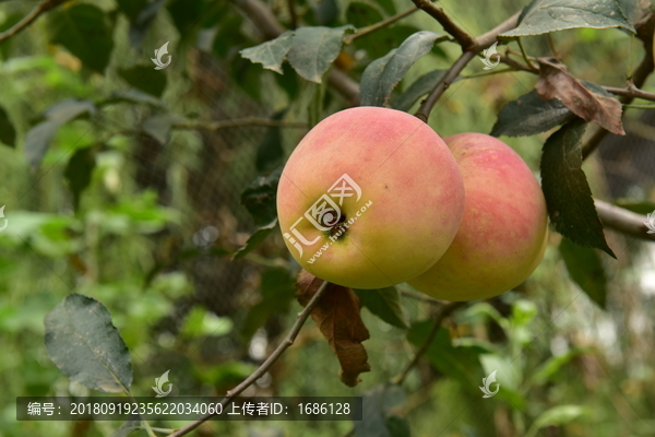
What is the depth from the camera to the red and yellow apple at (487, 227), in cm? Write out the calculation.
Edges: (477, 133), (477, 300)
True size across the view ≈ 6.4 cm
Size in pixels = 300 - 133 = 167 px
Focal length ≈ 1900 px
Depth = focal length * true size / size in pixels = 1900 * 6.4 / 167 = 72.8 cm
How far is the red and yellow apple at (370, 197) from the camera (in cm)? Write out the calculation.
Edges: (277, 197), (464, 197)
True size across the view ≈ 6.9 cm
Size in pixels = 464 - 277 = 187 px
Depth = focal length * true size / size in pixels = 1900 * 6.9 / 187 = 70.1 cm
